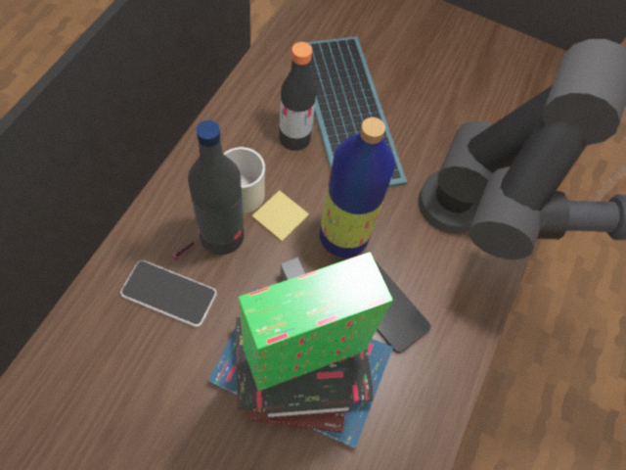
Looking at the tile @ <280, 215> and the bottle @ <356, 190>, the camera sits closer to the bottle.
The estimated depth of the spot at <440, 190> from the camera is 40.9 inches.
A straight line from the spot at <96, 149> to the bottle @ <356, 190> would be 26.6 inches long.
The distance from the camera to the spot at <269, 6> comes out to 84.6 inches.
